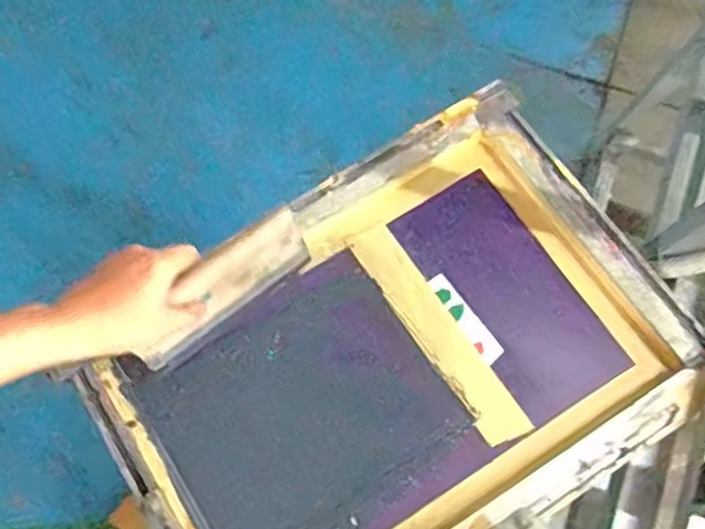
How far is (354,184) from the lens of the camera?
76.7cm

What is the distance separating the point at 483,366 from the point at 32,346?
42.7 centimetres

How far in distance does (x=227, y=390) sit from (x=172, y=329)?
162mm

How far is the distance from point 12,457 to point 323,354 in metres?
0.308

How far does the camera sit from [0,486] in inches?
23.59

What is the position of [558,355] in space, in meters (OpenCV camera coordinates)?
(0.217, 0.096, 0.763)

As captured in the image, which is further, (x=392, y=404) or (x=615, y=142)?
(x=615, y=142)

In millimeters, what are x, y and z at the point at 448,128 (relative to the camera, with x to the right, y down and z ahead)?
(104, -146, 775)

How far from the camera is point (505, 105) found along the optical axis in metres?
0.766

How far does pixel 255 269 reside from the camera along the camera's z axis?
0.628 metres

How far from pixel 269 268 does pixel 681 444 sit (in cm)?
41.3

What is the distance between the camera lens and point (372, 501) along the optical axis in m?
0.695

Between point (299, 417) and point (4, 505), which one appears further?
point (299, 417)

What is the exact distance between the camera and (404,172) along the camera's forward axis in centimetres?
77.5

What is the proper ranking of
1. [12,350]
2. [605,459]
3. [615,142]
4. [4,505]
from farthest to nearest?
[615,142] > [605,459] > [4,505] > [12,350]

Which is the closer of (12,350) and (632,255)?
(12,350)

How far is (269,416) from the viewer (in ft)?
2.395

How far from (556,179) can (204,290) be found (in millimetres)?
386

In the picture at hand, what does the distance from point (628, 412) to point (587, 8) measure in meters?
0.978

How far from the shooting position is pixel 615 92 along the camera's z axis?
4.822 feet

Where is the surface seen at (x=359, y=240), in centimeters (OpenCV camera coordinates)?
(0.7, -2.5, 76.4)

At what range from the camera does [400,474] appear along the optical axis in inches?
27.76

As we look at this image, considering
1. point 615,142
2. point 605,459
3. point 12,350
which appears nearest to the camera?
point 12,350
